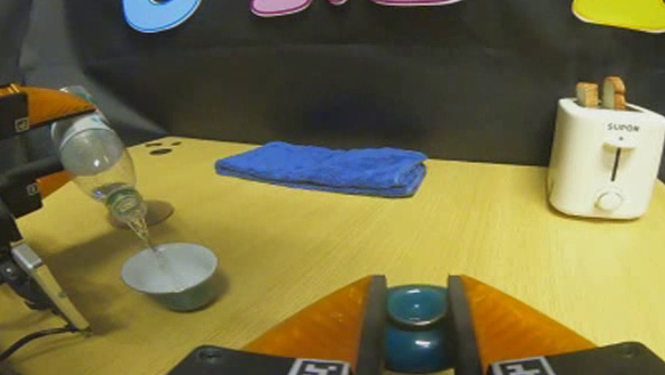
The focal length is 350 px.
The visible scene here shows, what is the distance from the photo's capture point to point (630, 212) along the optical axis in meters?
0.308

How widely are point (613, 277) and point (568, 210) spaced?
0.480 feet

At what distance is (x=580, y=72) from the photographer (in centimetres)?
41.3

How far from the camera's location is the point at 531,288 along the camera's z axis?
0.249 meters

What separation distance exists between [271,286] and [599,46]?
23.03 inches

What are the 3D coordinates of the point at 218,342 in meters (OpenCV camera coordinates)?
(-0.096, 0.133, 0.225)

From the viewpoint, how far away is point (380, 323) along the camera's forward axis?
0.106m

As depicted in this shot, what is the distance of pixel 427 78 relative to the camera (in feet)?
1.753

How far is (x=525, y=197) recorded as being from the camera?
0.431 meters

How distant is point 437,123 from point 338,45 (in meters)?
0.239

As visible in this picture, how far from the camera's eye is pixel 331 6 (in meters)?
0.513

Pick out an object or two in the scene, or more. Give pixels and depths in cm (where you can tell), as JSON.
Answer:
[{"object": "white toaster", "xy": [606, 156], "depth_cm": 30.1}, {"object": "yellow wooden table", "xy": [594, 276], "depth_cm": 24.1}, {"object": "cable", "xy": [25, 339]}, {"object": "folded blue cloth", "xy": [323, 168], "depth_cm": 55.9}, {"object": "teal teacup lid", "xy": [415, 317], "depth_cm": 11.8}]

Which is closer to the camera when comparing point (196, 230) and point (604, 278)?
point (604, 278)

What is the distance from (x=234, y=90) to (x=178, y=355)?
0.639 metres

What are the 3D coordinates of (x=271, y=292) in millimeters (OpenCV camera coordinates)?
(-58, 104, 289)

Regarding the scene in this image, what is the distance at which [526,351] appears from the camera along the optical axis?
0.246 ft

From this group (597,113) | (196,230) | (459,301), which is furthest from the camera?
(196,230)

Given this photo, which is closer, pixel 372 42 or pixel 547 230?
pixel 547 230
